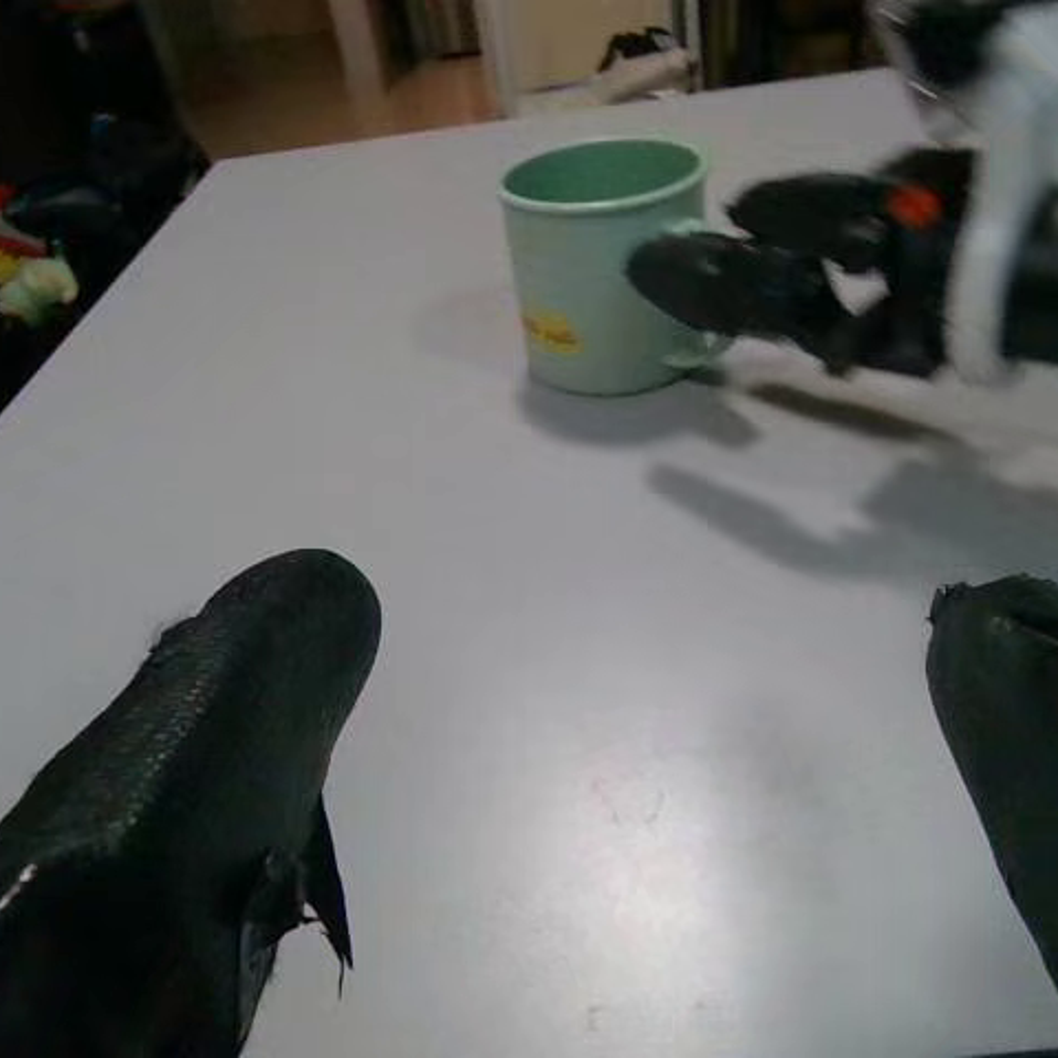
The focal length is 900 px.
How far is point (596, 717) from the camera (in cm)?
24.5
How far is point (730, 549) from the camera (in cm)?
29.2
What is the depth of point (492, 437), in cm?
35.9
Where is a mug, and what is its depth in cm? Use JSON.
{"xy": [598, 265], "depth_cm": 32.6}
